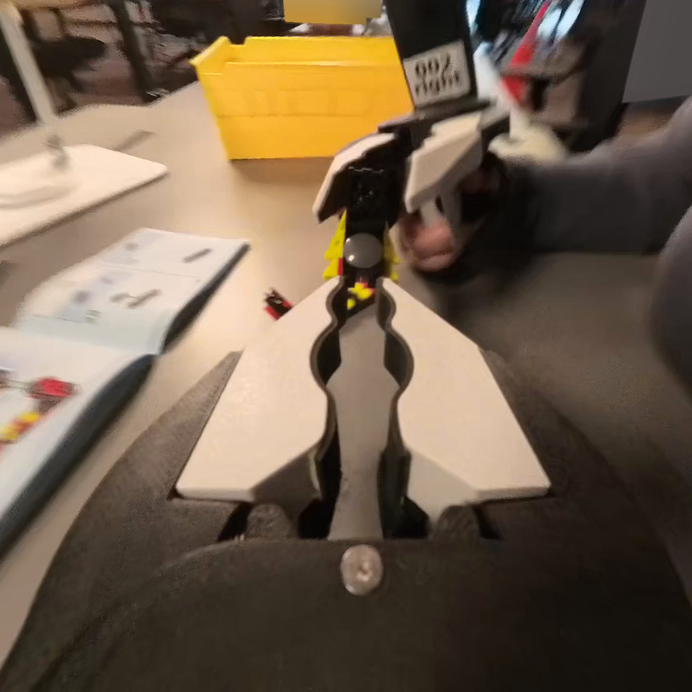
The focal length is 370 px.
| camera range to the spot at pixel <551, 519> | 2.4 inches. |
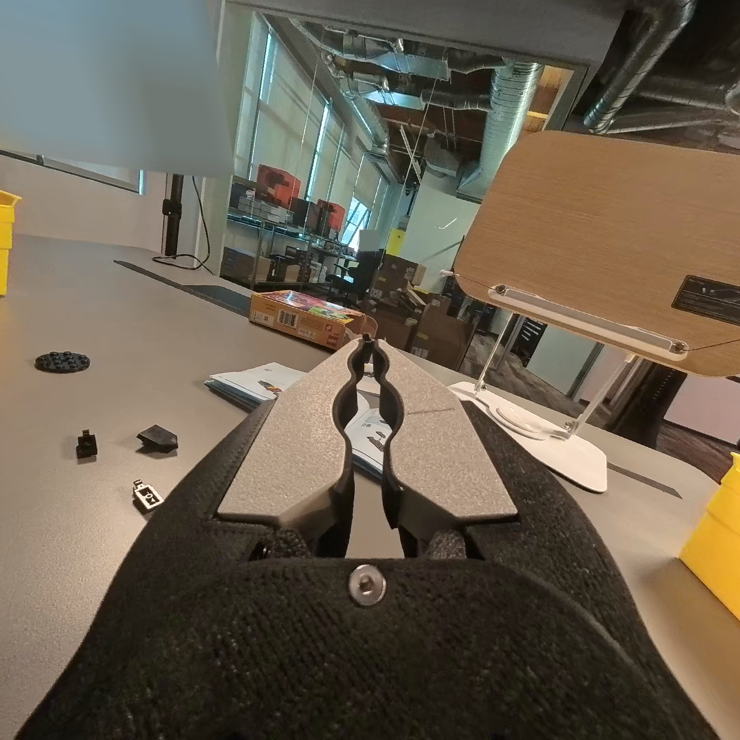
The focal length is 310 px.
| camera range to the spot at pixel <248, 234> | 161.2 inches. |
